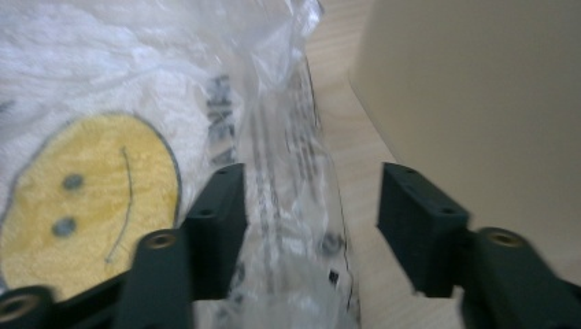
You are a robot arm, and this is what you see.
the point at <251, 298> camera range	121 millimeters
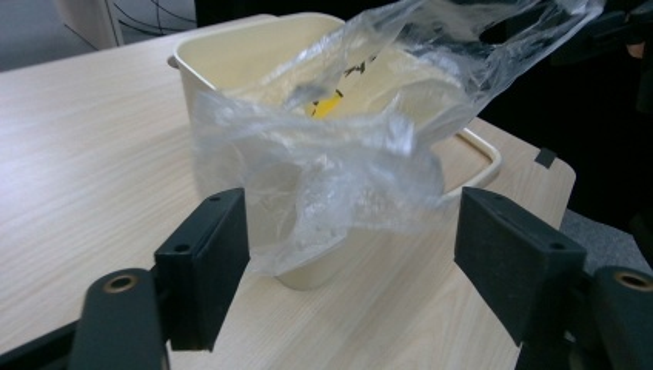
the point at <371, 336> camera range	251 millimeters
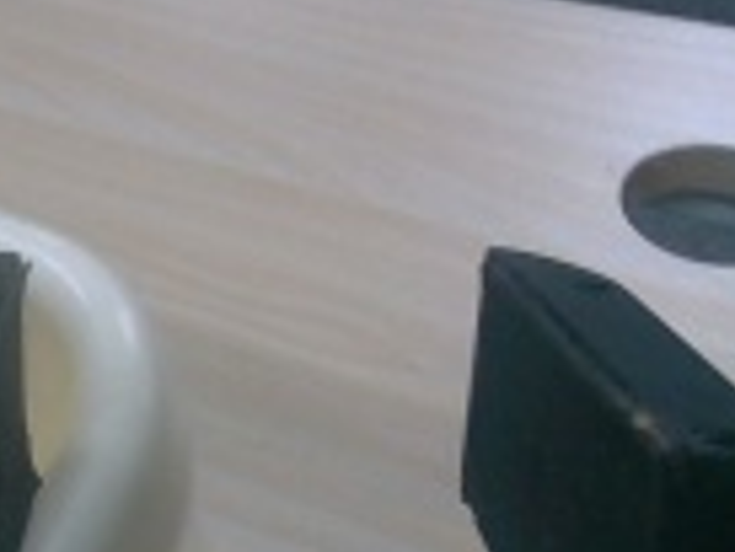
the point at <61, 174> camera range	363 millimeters
